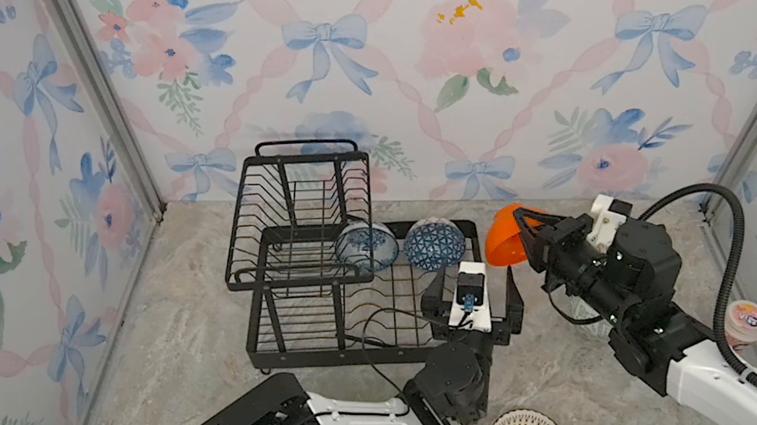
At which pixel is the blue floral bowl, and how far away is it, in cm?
(365, 247), 111.5 cm
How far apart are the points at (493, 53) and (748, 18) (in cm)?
40.8
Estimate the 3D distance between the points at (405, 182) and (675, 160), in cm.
54.8
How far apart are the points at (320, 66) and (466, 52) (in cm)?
25.4
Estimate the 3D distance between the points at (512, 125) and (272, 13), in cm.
47.5
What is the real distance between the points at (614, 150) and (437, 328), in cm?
63.0
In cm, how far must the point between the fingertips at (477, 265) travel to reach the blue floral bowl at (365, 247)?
36.8
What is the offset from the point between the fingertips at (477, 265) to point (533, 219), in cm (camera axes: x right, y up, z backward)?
7.0, 6.1, 3.2
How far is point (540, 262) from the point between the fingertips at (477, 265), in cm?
10.2
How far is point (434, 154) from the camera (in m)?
1.164
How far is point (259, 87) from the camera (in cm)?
104.9
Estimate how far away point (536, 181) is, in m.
1.217
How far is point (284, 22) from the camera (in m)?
0.956
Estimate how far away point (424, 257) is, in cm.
112.0
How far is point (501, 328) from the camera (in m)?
0.719
